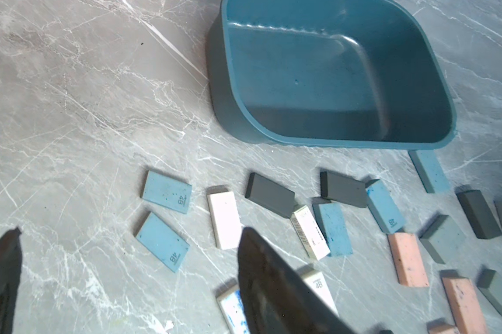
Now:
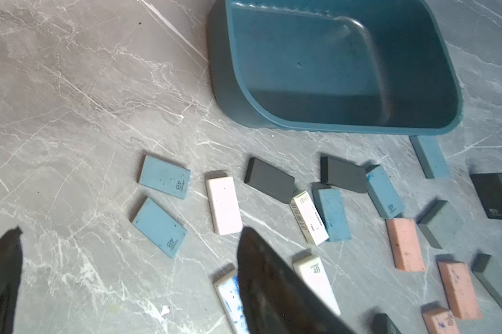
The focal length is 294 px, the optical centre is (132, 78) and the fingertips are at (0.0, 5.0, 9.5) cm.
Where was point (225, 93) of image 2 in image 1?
[225, 109]
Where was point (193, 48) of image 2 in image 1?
[193, 66]
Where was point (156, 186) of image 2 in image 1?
[159, 201]
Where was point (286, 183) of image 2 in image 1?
[286, 197]
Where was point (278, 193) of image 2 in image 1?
[279, 207]
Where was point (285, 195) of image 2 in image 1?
[286, 210]
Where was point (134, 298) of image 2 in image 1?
[138, 313]
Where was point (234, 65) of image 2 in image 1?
[232, 83]
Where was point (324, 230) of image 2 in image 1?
[325, 244]
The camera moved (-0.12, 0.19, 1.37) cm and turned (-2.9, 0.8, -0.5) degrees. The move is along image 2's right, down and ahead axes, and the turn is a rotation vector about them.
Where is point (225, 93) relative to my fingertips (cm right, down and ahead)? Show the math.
Same point in image 1: (225, 109)
Lens distortion: small
Without the rotation = (225, 109) rotated by (2.9, -0.8, 0.5) degrees = (220, 95)
Shift in x = 220 - 225 = -5 px, too small to triangulate
Depth ≈ 27.2 cm
Right of the camera = (x - centre x) · depth / focal length = (225 - 132) · 27.2 / 294 = 8.6 cm
Down from the camera = (y - centre y) · depth / focal length = (93 - 78) · 27.2 / 294 = 1.4 cm
From the fingertips = (right, down, depth) - fingertips = (8.6, 1.4, 27.2) - (0.0, 5.0, 9.5) = (8.6, -3.6, 17.7) cm
Would the fingertips close on that exact spot? no
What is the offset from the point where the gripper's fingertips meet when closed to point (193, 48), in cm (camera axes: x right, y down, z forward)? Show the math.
Same point in image 1: (193, 66)
Lens distortion: small
Without the rotation = (193, 66) rotated by (2.9, -0.8, 0.5) degrees = (189, 52)
Shift in x = 189 - 193 = -4 px, too small to triangulate
Depth ≈ 32.0 cm
Right of the camera ≈ 6.7 cm
Down from the camera ≈ -3.1 cm
From the fingertips = (right, down, depth) - fingertips = (6.7, -3.1, 32.0) - (0.0, 5.0, 9.5) = (6.7, -8.1, 22.5) cm
Would the fingertips close on that exact spot? no
